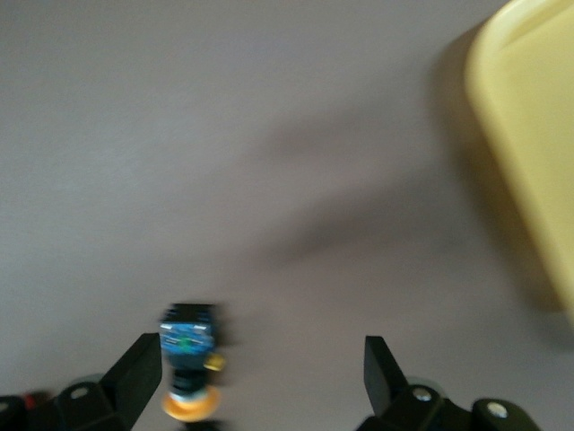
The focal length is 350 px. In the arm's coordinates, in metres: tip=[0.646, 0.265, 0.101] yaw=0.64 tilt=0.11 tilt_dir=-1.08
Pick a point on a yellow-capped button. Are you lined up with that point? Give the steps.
Yellow-capped button: at (188, 359)
Where the gripper would land: (275, 268)
Offset right in the picture ≈ -0.064 m
Offset up in the picture ≈ -0.064 m
Picture right, in the arm's axes = (cos(yaw), sin(yaw)) = (cos(0.64), sin(0.64)) = (0.802, 0.597)
Picture up, in the arm's axes = (-sin(yaw), cos(yaw)) = (-0.597, 0.802)
Move = offset right × picture right + offset up × picture up = -0.064 × (0.802, 0.597) + (-0.064) × (-0.597, 0.802) = (-0.013, -0.090) m
Goal = tip + move = (0.646, 0.265) + (-0.013, -0.090) = (0.633, 0.175) m
Distance to move = √((-0.013)² + (-0.090)²) = 0.091 m
Lined up (within 0.02 m)? 0.091 ≥ 0.02, so no
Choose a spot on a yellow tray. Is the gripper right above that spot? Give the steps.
Yellow tray: at (529, 152)
Where the gripper would land: (275, 268)
Offset right in the picture ≈ 0.179 m
Offset up in the picture ≈ 0.084 m
Picture right, in the arm's axes = (cos(yaw), sin(yaw)) = (cos(0.64), sin(0.64)) = (0.802, 0.597)
Picture up, in the arm's axes = (-sin(yaw), cos(yaw)) = (-0.597, 0.802)
Move = offset right × picture right + offset up × picture up = 0.179 × (0.802, 0.597) + 0.084 × (-0.597, 0.802) = (0.093, 0.174) m
Goal = tip + move = (0.646, 0.265) + (0.093, 0.174) = (0.739, 0.439) m
Distance to move = √(0.093² + 0.174²) = 0.197 m
Lined up (within 0.02 m)? 0.197 ≥ 0.02, so no
